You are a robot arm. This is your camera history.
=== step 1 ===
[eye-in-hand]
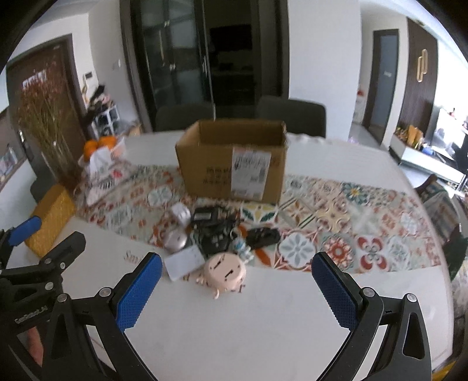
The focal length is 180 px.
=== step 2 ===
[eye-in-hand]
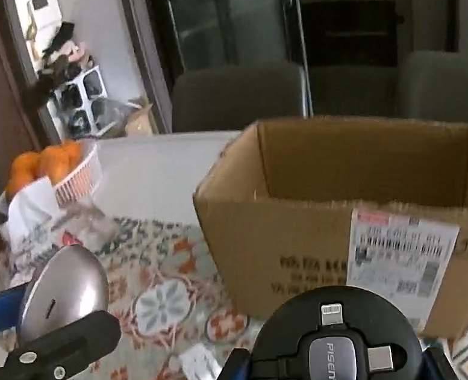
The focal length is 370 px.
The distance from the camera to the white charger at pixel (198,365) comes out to 292 millimetres.
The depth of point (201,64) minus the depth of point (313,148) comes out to 1505 millimetres.
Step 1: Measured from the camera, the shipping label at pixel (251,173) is 379 millimetres away.
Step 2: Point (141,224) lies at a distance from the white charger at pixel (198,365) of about 336 millimetres.
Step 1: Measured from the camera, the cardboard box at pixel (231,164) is 369 millimetres away.
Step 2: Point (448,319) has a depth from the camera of 259 millimetres.
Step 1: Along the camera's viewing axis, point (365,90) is 2354 millimetres out.
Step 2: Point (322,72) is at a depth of 3412 millimetres.
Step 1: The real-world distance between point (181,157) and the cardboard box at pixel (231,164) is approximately 113 millimetres.
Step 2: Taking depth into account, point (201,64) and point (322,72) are 1881 millimetres apart.
